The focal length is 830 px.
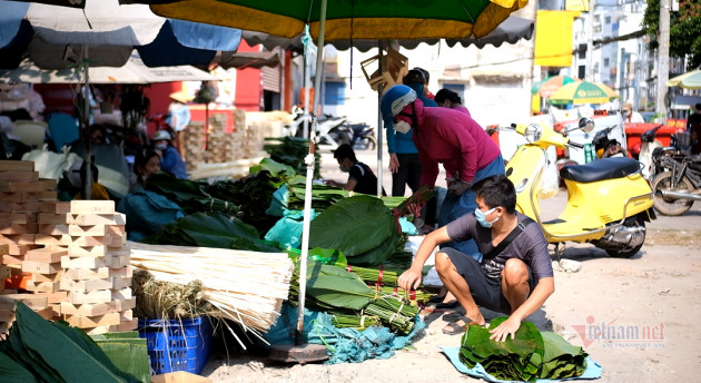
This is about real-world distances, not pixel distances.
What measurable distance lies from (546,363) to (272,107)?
96.4 ft

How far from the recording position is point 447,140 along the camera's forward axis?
6.24m

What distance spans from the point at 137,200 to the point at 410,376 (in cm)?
293

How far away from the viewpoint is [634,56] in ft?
189

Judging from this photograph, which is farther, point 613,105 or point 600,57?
point 600,57

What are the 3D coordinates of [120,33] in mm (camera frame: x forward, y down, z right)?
(6770, -1285, -1876)

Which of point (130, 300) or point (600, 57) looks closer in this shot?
point (130, 300)

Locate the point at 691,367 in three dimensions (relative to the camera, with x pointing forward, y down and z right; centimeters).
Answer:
(508, 108, 209)

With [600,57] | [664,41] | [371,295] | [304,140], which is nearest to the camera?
[371,295]

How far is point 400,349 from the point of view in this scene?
5395 mm

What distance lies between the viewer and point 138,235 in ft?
21.4

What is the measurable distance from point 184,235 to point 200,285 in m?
0.80

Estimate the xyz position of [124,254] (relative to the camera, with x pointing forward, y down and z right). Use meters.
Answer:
(4.38, 0.33, -1.20)

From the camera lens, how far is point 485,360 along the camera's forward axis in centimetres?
486

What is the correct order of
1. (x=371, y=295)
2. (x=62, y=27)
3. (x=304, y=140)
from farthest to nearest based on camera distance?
(x=304, y=140)
(x=62, y=27)
(x=371, y=295)

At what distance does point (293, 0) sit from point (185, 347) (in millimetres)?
2975

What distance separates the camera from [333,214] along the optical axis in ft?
20.3

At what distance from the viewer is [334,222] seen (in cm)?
615

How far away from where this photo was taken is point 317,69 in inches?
201

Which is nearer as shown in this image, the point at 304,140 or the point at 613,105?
the point at 304,140

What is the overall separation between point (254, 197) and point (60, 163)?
2777 mm

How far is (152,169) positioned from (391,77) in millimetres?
2922

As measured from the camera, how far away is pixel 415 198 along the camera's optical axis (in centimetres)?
650
